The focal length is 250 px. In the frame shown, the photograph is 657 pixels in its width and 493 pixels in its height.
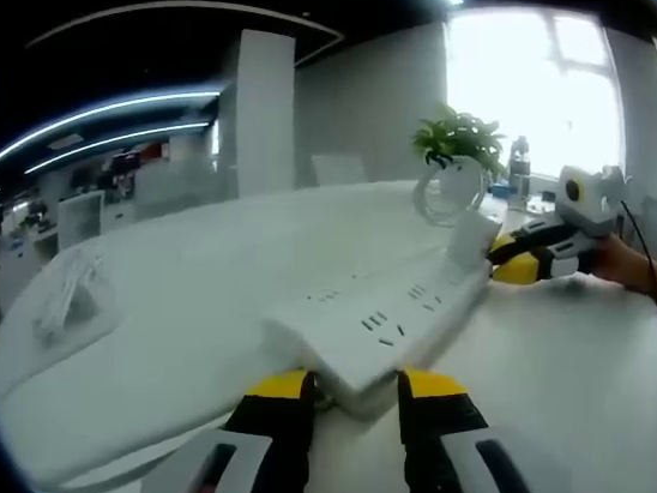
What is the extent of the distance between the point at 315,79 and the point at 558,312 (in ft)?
11.96

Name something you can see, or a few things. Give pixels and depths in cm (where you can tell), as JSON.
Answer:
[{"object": "white power strip", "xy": [378, 319], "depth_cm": 13.6}, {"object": "potted plant", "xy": [458, 151]}, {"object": "white desk", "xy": [555, 373]}, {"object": "white charger", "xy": [475, 239], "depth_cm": 19.7}]

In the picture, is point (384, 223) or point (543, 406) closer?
point (543, 406)

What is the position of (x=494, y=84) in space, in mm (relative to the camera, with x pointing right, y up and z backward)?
(1377, 1426, -1502)

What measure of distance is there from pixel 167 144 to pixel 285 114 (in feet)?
10.11

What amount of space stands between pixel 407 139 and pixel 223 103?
207.2cm

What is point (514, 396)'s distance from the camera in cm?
9.7

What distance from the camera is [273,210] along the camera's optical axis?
0.64m

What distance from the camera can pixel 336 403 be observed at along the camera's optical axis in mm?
109

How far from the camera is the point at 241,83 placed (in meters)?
2.12

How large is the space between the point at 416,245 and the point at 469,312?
16.7 cm

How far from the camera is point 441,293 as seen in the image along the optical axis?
16.5 centimetres

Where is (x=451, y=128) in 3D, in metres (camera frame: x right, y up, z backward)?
(0.428, 0.427, -0.762)

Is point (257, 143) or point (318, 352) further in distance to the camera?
point (257, 143)

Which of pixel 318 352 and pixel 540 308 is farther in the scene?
pixel 540 308

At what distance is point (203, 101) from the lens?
354.7cm

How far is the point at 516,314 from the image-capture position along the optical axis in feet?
0.56

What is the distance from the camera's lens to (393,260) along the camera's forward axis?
0.942ft
